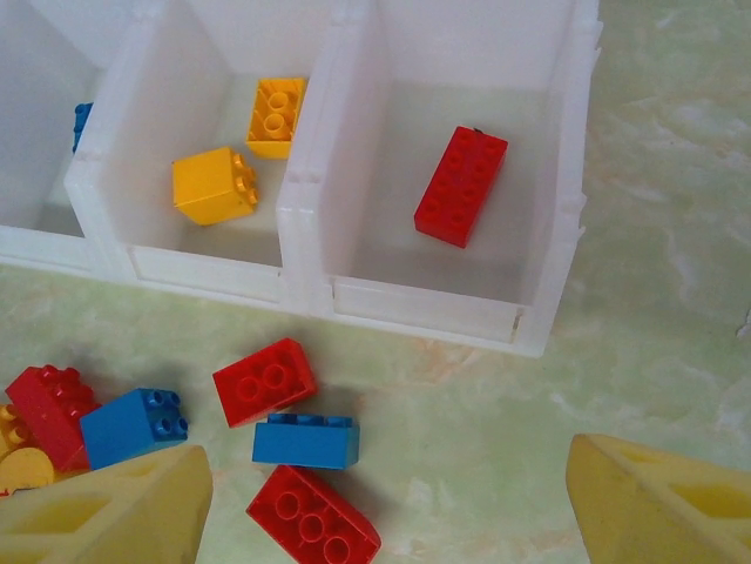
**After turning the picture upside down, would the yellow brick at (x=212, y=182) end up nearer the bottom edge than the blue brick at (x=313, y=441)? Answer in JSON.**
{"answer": "yes"}

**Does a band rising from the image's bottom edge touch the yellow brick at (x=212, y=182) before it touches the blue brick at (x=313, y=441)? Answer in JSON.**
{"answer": "no"}

